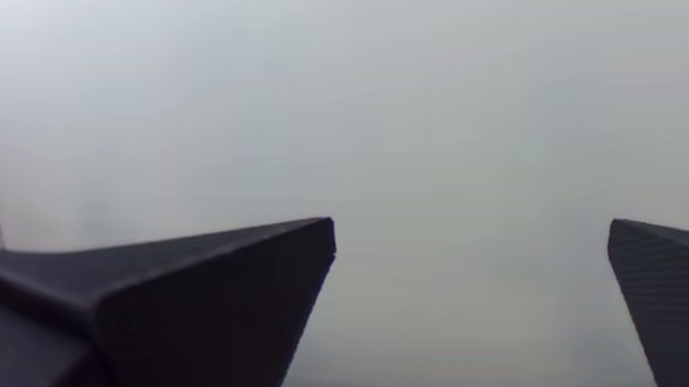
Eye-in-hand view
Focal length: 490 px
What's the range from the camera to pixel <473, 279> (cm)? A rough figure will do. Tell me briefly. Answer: In camera coordinates, pixel <473, 279> has a depth of 59 cm.
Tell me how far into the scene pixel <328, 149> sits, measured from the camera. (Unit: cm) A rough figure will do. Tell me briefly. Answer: From the lens, pixel <328, 149> is about 59 cm away.
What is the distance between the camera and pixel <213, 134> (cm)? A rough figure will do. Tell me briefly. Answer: The distance between the lens and pixel <213, 134> is 64 cm.
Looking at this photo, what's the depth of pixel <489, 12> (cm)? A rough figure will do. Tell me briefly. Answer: The depth at pixel <489, 12> is 46 cm.
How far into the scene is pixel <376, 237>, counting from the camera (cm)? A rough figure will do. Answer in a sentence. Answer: Seen from the camera, pixel <376, 237> lies at a depth of 61 cm.
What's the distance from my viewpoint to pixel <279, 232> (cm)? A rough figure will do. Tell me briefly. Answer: Pixel <279, 232> is at a depth of 10 cm.
